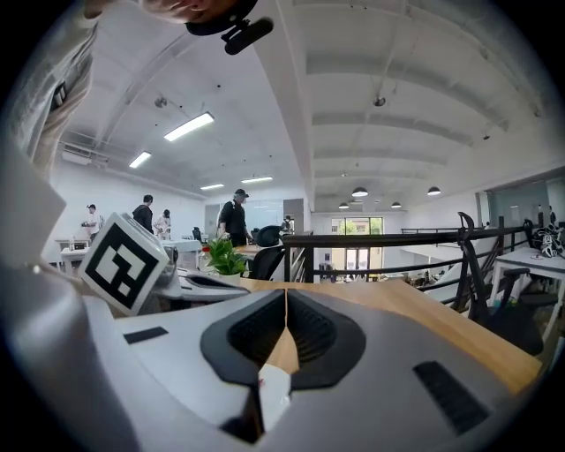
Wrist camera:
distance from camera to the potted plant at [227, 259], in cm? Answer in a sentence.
Seen from the camera, the potted plant at [227, 259] lies at a depth of 58.2 cm.
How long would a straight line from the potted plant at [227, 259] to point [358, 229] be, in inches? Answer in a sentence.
The actual distance between the potted plant at [227, 259] and point [358, 229] is close to 295.0 in.
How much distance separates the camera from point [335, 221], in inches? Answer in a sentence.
The estimated depth of point [335, 221] from the camera is 276.1 in.
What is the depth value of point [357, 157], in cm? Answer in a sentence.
Point [357, 157] is at a depth of 412.9 cm.
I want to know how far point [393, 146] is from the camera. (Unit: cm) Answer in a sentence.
Relative to the camera, point [393, 146] sits at a depth of 325.0 cm.
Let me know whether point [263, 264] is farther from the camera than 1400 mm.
no
